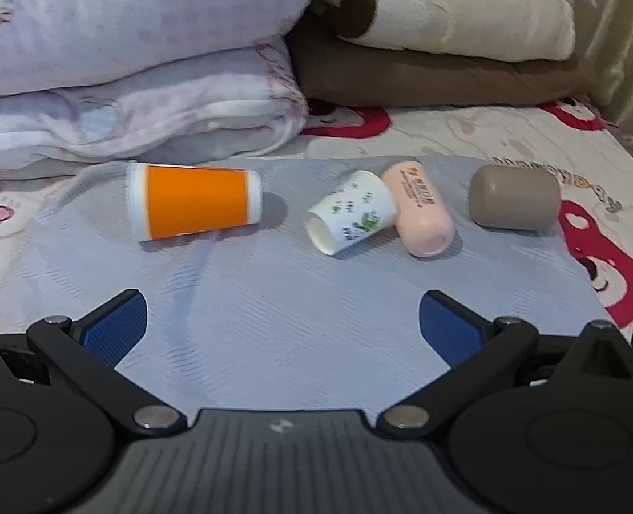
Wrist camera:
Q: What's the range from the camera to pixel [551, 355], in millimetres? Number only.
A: 90
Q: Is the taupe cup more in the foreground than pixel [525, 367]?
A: No.
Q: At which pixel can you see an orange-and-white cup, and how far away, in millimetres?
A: [193, 200], 416 mm
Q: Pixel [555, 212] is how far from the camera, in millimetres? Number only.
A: 471
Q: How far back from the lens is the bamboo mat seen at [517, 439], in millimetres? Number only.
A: No bamboo mat in this image.
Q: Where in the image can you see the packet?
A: No packet visible.
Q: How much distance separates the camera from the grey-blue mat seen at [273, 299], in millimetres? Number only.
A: 419
